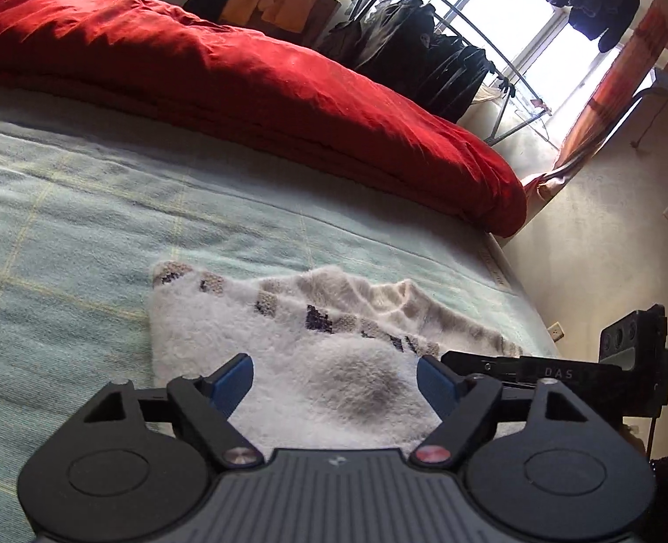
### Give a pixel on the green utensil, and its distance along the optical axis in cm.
green utensil not visible

### Locate the red duvet and estimate the distance from the camera (cm).
(253,96), 46.0 cm

### Where in the image do you see a pale green bedsheet, and how far from the camera (in cm)?
(99,215), 25.6 cm

### Which of the spot at (509,336) or the spot at (402,421) is the shorter distance from the camera?
spot at (402,421)

